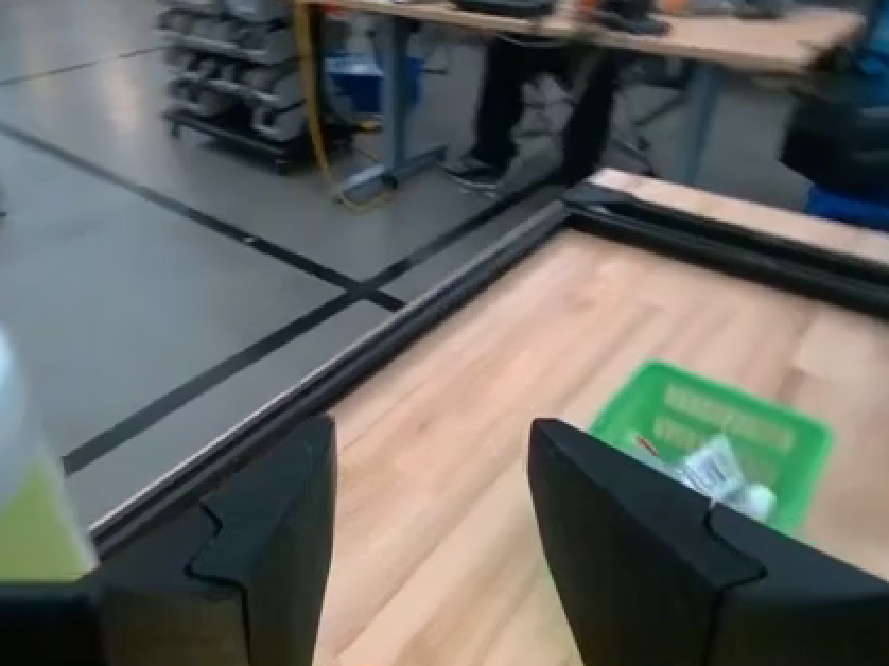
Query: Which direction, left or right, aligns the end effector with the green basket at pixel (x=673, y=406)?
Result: Right
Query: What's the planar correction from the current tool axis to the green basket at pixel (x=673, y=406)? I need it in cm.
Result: Right by 18.5 centimeters, then down by 14.2 centimeters
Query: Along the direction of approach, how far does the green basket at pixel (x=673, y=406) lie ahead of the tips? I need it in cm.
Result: ~31.1 centimeters
